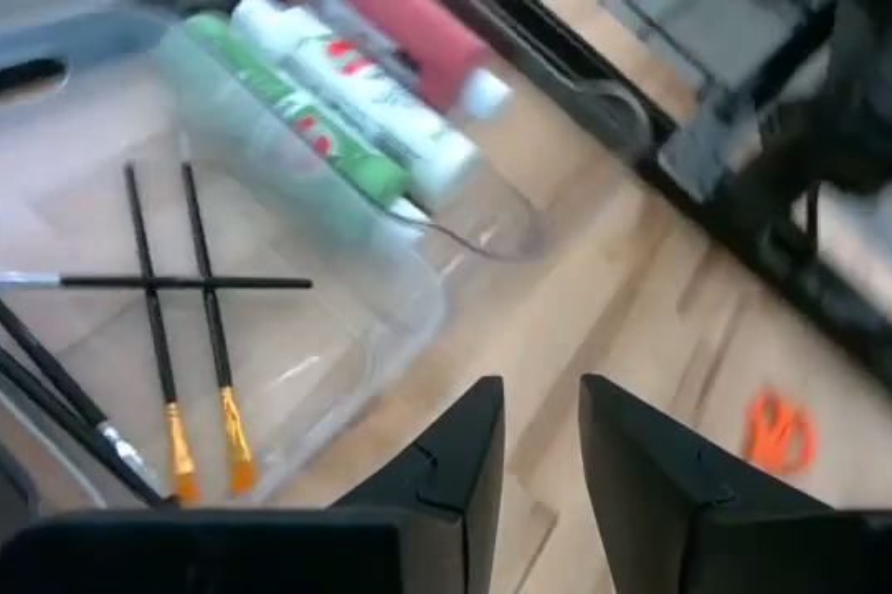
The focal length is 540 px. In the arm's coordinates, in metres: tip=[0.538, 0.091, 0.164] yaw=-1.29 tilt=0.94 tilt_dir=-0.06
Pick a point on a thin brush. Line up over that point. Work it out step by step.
Thin brush: at (187, 492)
Going straight down, the gripper lands at: (362, 516)
Offset right in the image ≈ -0.076 m
Offset up in the image ≈ 0.004 m
Image right, in the arm's axes = (cos(yaw), sin(yaw)) = (cos(-1.29), sin(-1.29)) = (0.277, -0.961)
Image up, in the arm's axes = (-sin(yaw), cos(yaw)) = (0.961, 0.277)
Move = offset right × image right + offset up × image up = -0.076 × (0.277, -0.961) + 0.004 × (0.961, 0.277) = (-0.017, 0.074) m
Goal = tip + move = (0.538, 0.091) + (-0.017, 0.074) = (0.521, 0.165) m
Distance to move = √((-0.017)² + 0.074²) = 0.076 m
Lined up already (within 0.02 m)? 0.076 ≥ 0.02, so no
